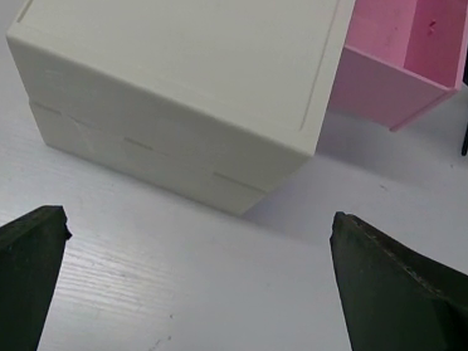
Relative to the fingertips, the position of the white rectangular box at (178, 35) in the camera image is higher.
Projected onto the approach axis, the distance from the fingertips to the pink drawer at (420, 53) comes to 20.2 centimeters.
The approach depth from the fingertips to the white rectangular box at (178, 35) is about 13.7 centimeters.
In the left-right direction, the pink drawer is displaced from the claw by 15.0 centimeters to the right.
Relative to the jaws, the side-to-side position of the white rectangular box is 1.5 centimeters to the left.
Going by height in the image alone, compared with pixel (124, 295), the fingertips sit higher.
